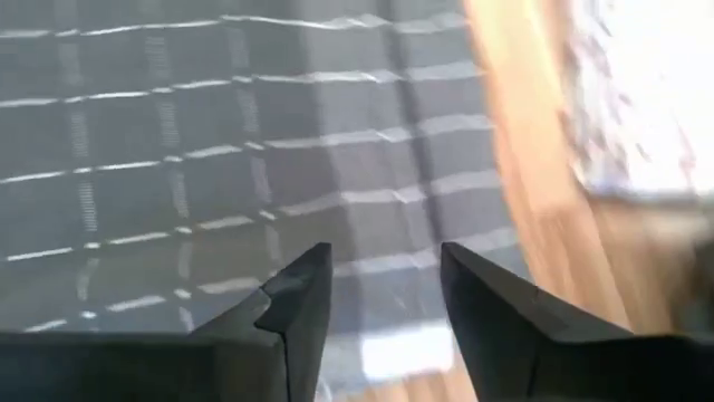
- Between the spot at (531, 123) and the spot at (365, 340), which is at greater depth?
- the spot at (531, 123)
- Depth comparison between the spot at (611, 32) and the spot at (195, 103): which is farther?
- the spot at (611, 32)
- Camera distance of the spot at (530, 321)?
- roughly 6.2 cm
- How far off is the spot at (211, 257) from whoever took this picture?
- roughly 15.2 cm
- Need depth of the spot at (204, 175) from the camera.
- roughly 15.7 cm
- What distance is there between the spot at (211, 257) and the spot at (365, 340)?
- roughly 7.6 cm
